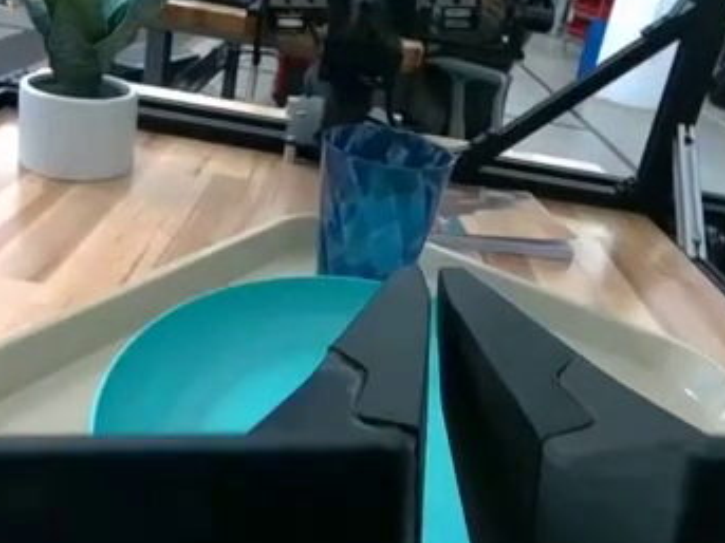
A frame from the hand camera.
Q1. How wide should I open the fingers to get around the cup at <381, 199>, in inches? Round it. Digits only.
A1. 3

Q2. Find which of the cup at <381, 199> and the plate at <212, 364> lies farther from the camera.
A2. cup

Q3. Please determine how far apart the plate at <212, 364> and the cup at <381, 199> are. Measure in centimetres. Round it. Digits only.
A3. 15

